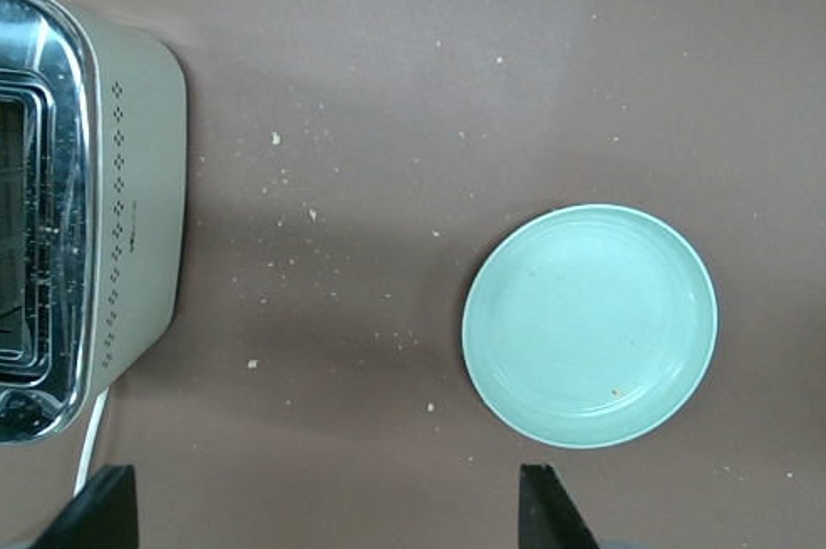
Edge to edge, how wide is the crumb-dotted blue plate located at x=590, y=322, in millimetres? That'd be about 199 millimetres.
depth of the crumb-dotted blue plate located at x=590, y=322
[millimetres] Around 524 millimetres.
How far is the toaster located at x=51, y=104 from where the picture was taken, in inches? Around 12.7 inches.
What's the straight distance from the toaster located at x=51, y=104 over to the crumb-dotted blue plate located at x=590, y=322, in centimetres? Straight line: 41.6 centimetres.
